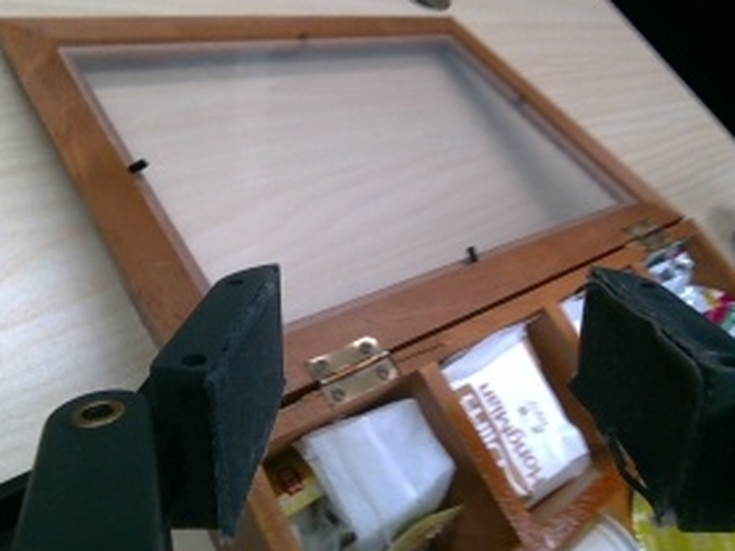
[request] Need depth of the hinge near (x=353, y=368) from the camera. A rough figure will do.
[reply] 16 centimetres
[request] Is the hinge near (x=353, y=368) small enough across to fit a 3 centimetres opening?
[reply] yes
